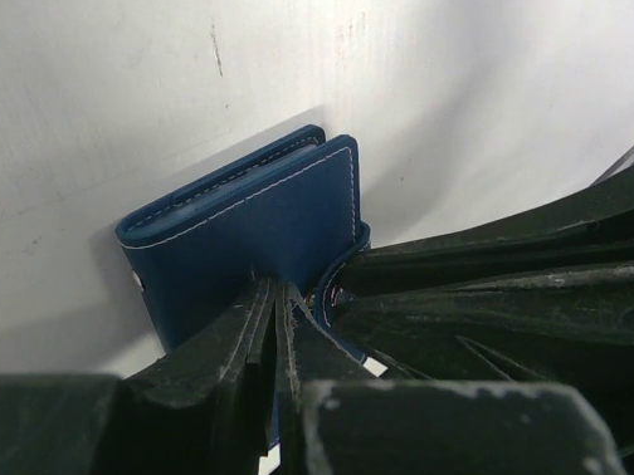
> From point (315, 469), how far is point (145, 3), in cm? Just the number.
11.0
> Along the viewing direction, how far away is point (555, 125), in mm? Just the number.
322
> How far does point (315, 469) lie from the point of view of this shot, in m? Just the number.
0.031
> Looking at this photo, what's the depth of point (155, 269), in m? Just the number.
0.125
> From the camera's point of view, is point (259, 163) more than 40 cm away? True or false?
False.
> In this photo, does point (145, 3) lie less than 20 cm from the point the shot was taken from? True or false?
True.
